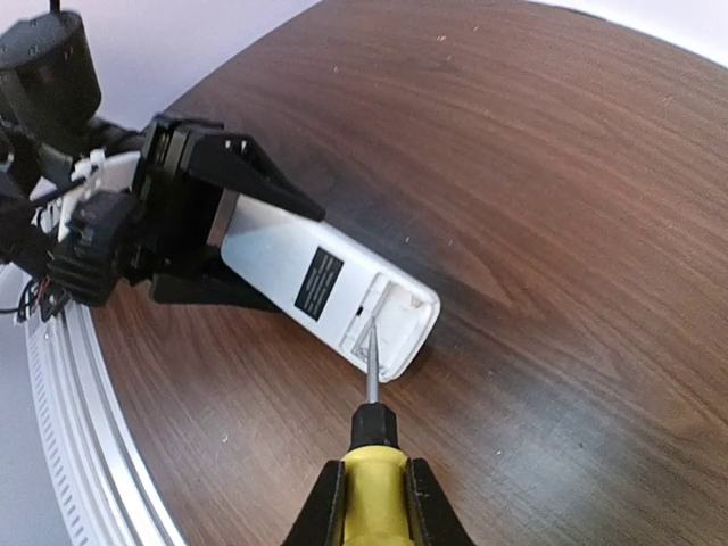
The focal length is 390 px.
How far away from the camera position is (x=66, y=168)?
0.184 meters

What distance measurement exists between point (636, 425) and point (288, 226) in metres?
0.225

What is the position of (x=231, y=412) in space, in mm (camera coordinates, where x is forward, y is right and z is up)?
(245, -96, -98)

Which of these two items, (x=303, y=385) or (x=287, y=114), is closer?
(x=303, y=385)

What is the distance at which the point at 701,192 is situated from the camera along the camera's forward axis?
0.223 metres

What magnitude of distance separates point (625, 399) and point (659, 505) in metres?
0.067

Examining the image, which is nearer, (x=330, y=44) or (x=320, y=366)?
(x=320, y=366)

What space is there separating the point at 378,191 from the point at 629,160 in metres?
0.213

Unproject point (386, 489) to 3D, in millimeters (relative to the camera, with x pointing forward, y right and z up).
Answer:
(80, 4, -51)

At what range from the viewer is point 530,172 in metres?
0.277

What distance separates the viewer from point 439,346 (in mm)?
230

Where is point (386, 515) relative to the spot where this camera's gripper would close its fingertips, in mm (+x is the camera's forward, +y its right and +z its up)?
(-21, 2, 3)

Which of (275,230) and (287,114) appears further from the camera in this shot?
(287,114)

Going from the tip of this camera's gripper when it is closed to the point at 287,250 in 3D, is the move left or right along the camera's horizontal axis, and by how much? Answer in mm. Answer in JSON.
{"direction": "left", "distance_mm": 45}

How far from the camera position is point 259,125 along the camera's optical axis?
418 millimetres

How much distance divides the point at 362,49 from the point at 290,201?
14.45 inches

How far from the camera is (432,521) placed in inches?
2.45

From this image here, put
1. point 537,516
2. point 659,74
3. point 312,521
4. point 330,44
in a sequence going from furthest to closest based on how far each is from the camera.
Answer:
1. point 330,44
2. point 659,74
3. point 537,516
4. point 312,521

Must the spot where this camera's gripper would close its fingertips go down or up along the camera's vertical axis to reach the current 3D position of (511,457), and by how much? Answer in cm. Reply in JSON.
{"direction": "down", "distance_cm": 4.8}

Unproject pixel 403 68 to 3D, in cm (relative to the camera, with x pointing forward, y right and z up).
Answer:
(40.0, 3.9, 23.1)

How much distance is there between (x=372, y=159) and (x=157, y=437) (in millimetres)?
293

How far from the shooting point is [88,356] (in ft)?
1.035

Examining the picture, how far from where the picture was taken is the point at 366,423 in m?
0.101

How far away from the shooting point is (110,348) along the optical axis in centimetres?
31.2

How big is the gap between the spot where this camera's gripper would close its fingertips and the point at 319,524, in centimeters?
3.3

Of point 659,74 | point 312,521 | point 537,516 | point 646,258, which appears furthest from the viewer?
point 659,74

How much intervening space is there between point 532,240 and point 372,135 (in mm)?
182
